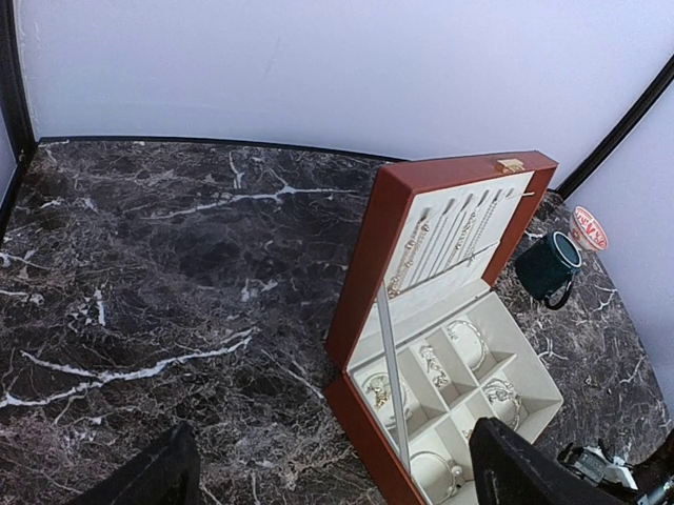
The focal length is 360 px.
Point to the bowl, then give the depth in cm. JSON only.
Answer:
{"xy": [590, 226], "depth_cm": 68.5}

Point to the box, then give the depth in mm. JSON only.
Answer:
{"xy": [369, 284], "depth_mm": 230}

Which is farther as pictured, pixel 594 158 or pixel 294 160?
pixel 594 158

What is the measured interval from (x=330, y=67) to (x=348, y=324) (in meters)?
0.355

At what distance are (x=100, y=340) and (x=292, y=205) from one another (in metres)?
0.276

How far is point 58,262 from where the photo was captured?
300 mm

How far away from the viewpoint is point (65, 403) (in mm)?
235

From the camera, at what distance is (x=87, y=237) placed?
1.079ft

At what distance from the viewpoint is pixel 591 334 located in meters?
0.528

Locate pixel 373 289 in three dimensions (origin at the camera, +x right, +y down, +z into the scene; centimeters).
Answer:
(2.9, 2.3, 22.9)

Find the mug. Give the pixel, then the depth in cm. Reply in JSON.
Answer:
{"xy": [550, 265], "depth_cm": 48.3}

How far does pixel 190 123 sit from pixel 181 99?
0.140ft

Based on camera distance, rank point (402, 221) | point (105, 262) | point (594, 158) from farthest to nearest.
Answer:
1. point (594, 158)
2. point (105, 262)
3. point (402, 221)

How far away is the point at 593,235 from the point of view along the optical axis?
68.0 cm

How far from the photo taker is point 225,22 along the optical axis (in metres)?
0.355

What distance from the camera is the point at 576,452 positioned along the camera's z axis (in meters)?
0.260

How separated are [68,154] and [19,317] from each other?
23.1cm

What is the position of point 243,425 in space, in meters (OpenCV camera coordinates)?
(-0.073, 0.149, 0.284)

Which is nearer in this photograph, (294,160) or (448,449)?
(448,449)

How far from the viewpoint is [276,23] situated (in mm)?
374
